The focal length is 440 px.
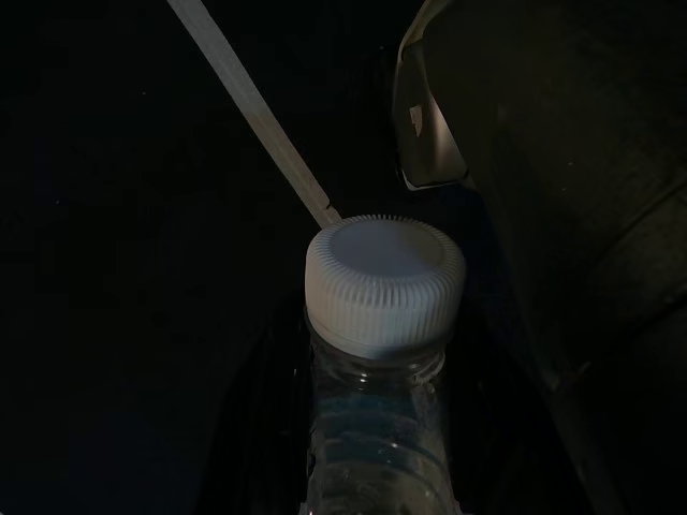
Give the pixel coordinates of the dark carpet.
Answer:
(128, 268)

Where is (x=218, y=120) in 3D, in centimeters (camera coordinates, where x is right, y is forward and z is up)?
(-11.6, 39.3, 12.3)

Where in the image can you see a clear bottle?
[378,430]

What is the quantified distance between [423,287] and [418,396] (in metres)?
0.02

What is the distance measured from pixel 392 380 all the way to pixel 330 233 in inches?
1.11

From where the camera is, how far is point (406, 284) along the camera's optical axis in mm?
70

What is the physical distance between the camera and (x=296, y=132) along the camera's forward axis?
0.40 metres

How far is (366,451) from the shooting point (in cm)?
7.2

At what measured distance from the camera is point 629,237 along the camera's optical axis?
3.00 inches

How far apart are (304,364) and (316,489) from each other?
0.067 ft

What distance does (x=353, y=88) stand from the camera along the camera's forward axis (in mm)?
396

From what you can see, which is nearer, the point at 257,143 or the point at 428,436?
the point at 428,436

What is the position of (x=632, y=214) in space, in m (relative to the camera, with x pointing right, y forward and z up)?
(0.050, 0.077, 0.008)

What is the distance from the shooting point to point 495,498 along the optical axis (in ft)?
0.22

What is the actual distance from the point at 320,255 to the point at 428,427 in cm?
3.4

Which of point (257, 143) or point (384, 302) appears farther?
point (257, 143)

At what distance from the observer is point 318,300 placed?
73 millimetres

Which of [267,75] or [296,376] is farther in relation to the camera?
[267,75]

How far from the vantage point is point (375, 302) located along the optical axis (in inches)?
2.70
